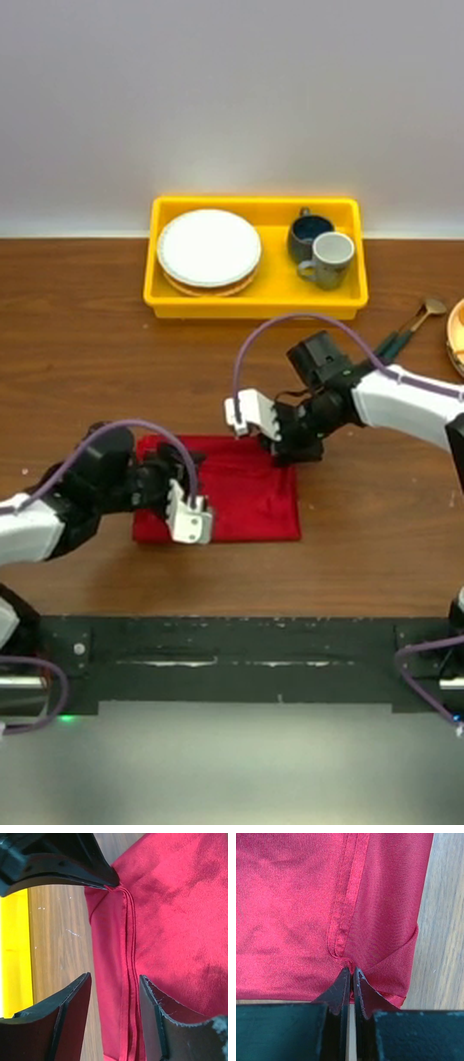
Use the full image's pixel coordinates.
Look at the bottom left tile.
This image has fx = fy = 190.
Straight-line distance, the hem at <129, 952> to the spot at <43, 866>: 11.1 cm.
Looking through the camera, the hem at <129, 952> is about 19.7 cm away.
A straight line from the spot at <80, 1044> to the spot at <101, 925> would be 14.1 cm long.
